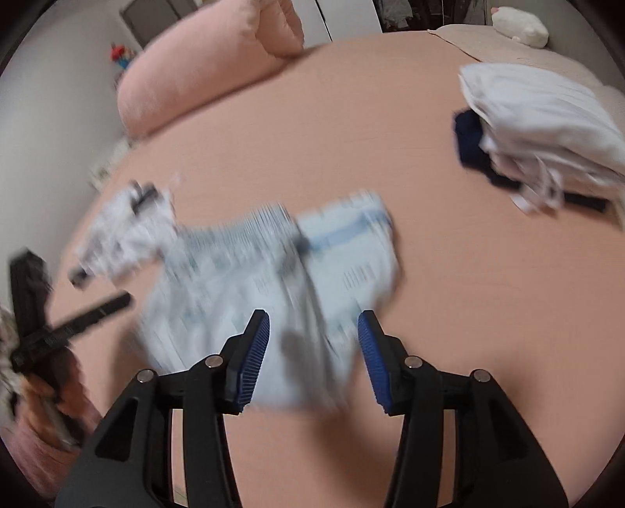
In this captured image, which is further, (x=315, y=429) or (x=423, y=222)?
(x=423, y=222)

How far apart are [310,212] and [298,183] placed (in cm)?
5.0

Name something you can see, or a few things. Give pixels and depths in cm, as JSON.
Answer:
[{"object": "pink pillow", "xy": [203, 67], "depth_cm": 52.8}, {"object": "crumpled white garment", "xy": [125, 227], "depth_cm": 31.6}]

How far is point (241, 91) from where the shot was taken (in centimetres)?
61.4

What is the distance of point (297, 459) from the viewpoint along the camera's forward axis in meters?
0.13

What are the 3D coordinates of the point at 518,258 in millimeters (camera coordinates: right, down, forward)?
(161, -3, 140)

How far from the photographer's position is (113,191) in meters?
0.64

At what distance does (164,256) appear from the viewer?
0.929ft

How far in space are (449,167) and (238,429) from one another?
305mm

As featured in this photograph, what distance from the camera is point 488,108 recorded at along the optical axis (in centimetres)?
13.0

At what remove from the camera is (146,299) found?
0.26 metres

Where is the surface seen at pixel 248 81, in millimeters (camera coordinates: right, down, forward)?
(-209, -585, 599)

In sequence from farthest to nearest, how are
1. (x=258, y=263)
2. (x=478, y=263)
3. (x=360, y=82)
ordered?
(x=360, y=82), (x=258, y=263), (x=478, y=263)

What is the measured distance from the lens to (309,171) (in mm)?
267

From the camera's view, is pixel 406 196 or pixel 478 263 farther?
pixel 406 196

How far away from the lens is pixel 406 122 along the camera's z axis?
0.26m

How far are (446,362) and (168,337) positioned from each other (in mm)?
246

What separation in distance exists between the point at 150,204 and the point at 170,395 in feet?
1.38
